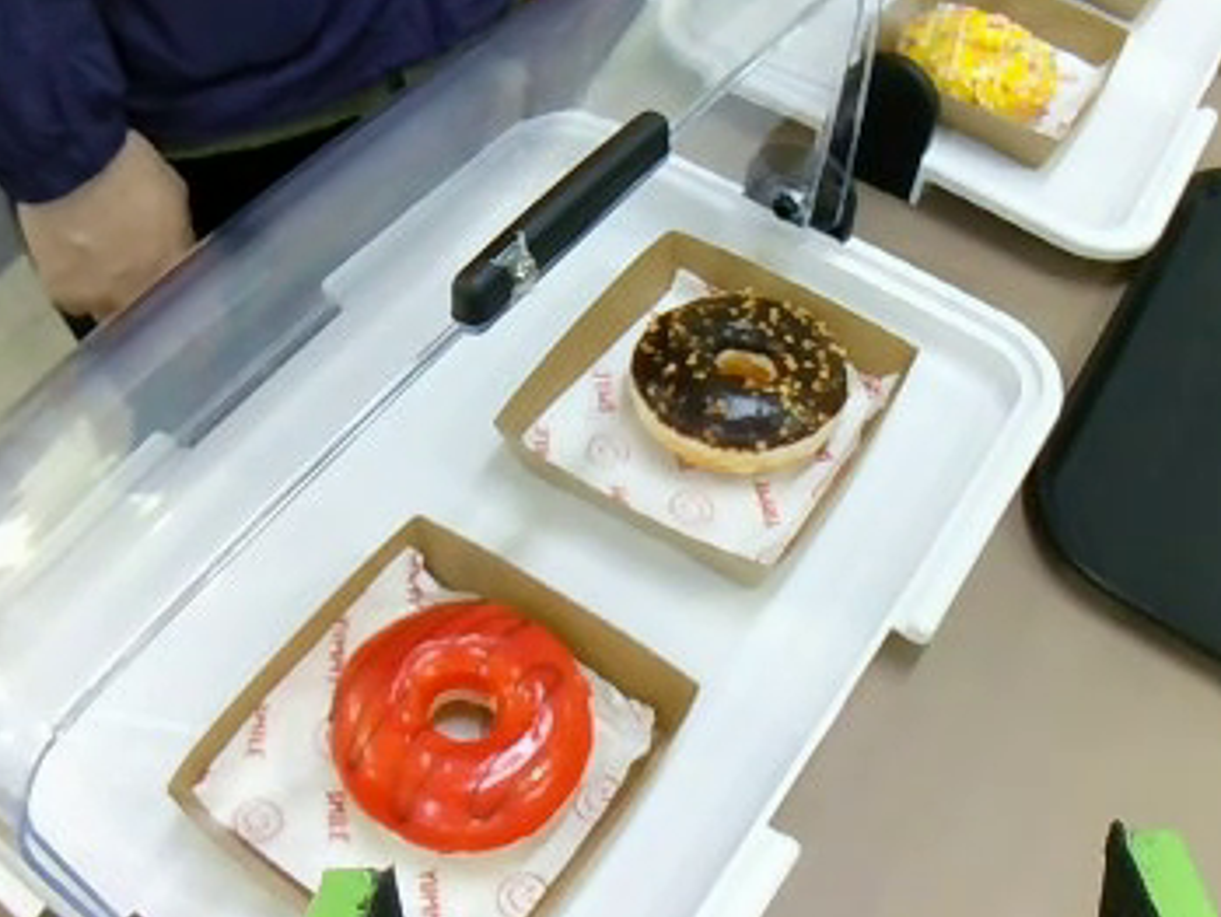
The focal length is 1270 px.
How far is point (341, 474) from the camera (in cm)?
52.0
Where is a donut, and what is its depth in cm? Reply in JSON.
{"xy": [442, 792], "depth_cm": 40.5}
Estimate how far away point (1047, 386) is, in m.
0.558
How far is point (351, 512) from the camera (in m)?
0.508
